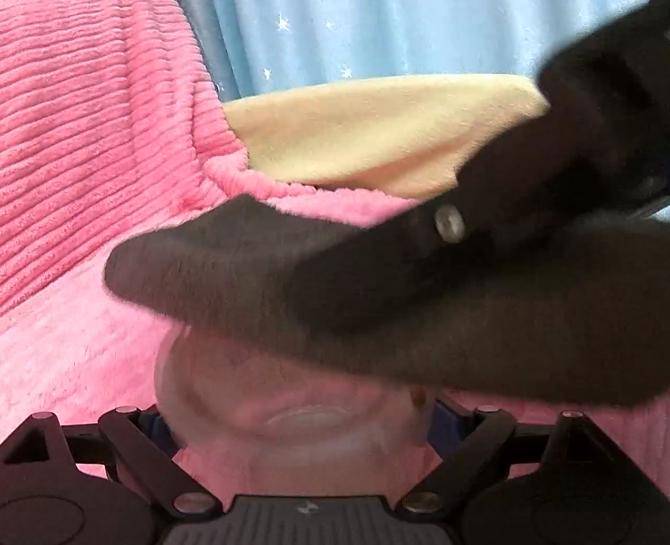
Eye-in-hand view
In camera coordinates, the pink ribbed blanket @ (x=23, y=176) has a depth of 0.31 meters.
In camera coordinates, the pale yellow cloth @ (x=361, y=129) has a depth of 0.46 meters.
In camera coordinates, the folded grey cloth @ (x=413, y=312) has a depth of 0.09 meters.
In camera coordinates, the spot at (x=138, y=101) has a depth of 0.45 meters.
In camera coordinates, the light blue star-printed curtain @ (x=387, y=20) has a depth of 0.53 meters.
In camera coordinates, the spot at (x=102, y=435) has a depth of 0.08 meters.
The spot at (x=463, y=132) has a depth from the camera of 0.41 meters.
